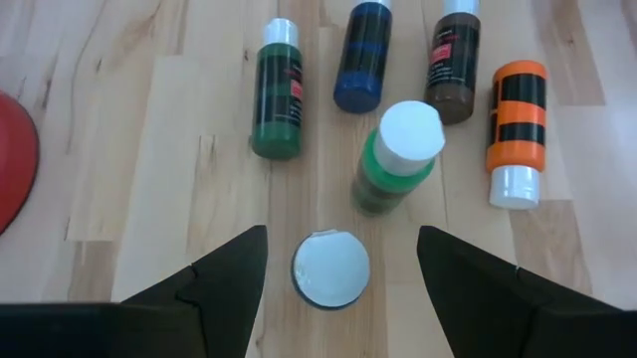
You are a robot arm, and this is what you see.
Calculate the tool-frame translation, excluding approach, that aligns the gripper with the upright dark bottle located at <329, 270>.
0.3 in to the left; 0.5 in down
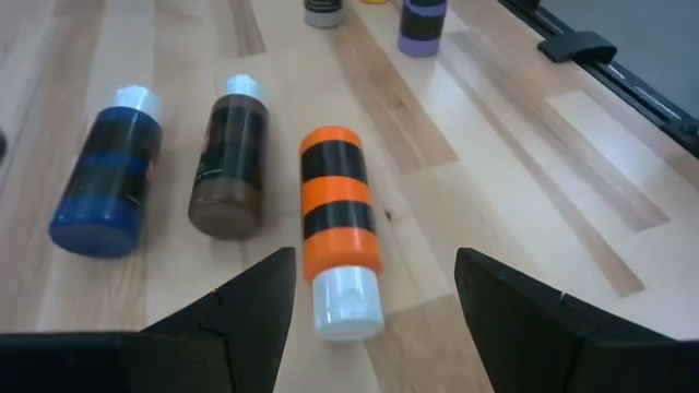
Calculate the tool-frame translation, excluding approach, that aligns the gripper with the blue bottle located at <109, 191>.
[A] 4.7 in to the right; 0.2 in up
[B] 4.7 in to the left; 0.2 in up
[B]
